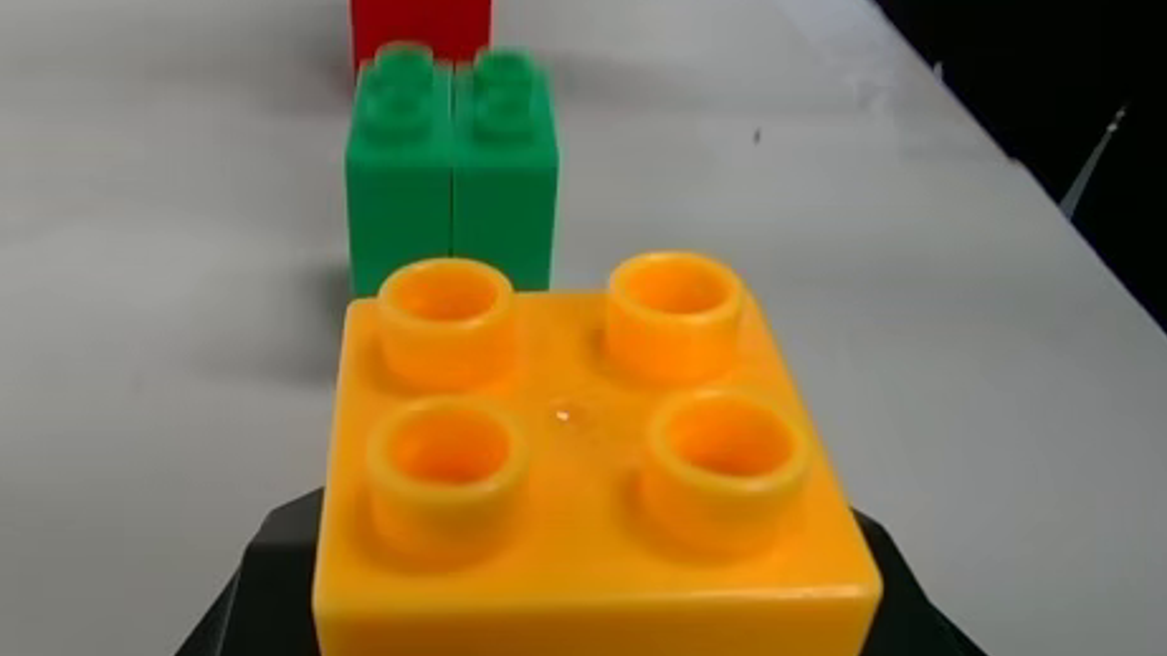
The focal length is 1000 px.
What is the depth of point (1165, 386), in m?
0.170
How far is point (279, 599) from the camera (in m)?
0.071
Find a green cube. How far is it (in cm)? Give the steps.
Position in the image: (401, 145)
Opposite edges: (348, 170), (451, 170)
Apparent span = 451 - 348 = 103 px
True span ≈ 1.5 cm
Depth = focal length · true span / apparent span = 1000 · 1.5 / 103 = 14.6 cm
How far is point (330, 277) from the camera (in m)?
0.179
